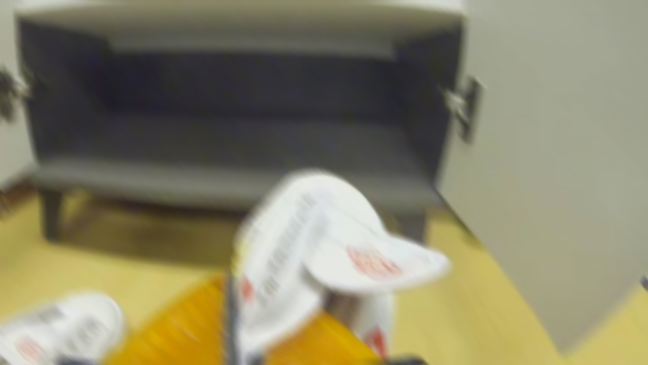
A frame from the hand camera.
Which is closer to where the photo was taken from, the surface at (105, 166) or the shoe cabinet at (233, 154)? the surface at (105, 166)
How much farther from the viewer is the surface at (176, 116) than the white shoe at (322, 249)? roughly 37.9 centimeters
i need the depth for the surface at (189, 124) roughly 49.1 centimeters
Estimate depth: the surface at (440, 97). roughly 36.7 centimeters
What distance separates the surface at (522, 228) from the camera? roughly 22.5 centimeters
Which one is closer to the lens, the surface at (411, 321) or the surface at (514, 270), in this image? the surface at (514, 270)
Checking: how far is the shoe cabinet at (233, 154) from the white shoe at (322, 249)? roughly 29.4 centimeters
